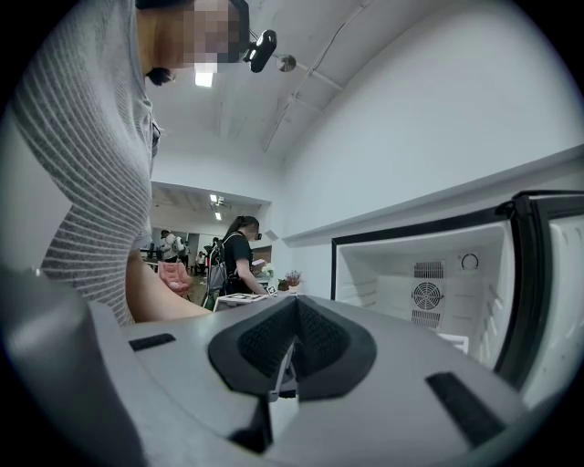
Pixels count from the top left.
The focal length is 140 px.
Question: Range to the surface at <211, 140>?
a. 2.80 m
b. 4.15 m
c. 1.89 m
d. 1.28 m
Answer: c

Question: So how far away from us is the surface at <179, 220> in this picture?
a. 8.36 m
b. 18.07 m
c. 3.87 m
Answer: c

Question: How far apart are the surface at <349, 214> and the surface at <248, 138> in real space, point to point?
a. 2.32 m
b. 1.41 m
c. 6.21 m
d. 3.79 m
Answer: a

Question: How far is it from the surface at <205, 140> over to the surface at <211, 140>?
a. 0.09 m
b. 0.18 m
Answer: a

Question: From the camera, how far is the surface at <248, 138>?
a. 1.24 m
b. 6.78 m
c. 2.19 m
d. 3.85 m
Answer: c

Question: Tell me how far into the scene the surface at <297, 140> sits, measured from the camera.
a. 2.06 m
b. 4.31 m
Answer: a

Question: From where this photo was taken, how far away is the surface at <349, 214>?
a. 0.32 m
b. 0.18 m
c. 0.58 m
d. 1.03 m
Answer: d

Question: how far between the surface at <188, 233> and the surface at <297, 140>
a. 4.36 m
b. 10.74 m
c. 6.85 m
d. 2.78 m
Answer: a

